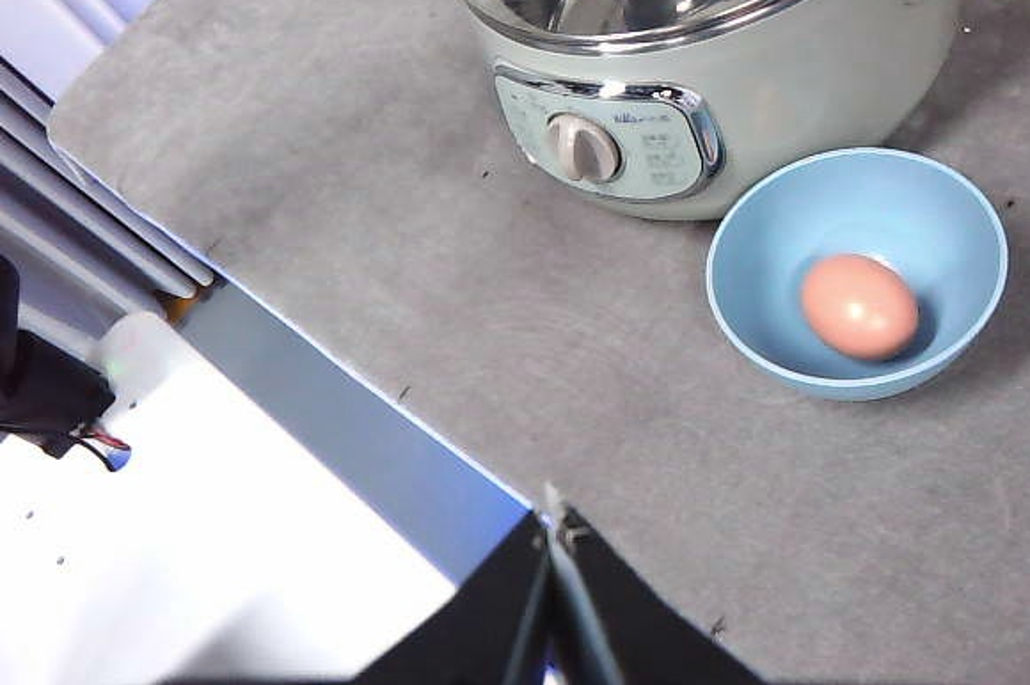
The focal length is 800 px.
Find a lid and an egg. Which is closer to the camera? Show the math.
Lid: at (572, 0), depth ~ 44.3 cm
Egg: at (856, 304), depth ~ 35.5 cm
Compare the depths: 35.5 < 44.3
Answer: egg
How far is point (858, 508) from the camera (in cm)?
35.0
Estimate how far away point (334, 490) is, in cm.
45.1
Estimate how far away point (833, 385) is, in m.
0.320
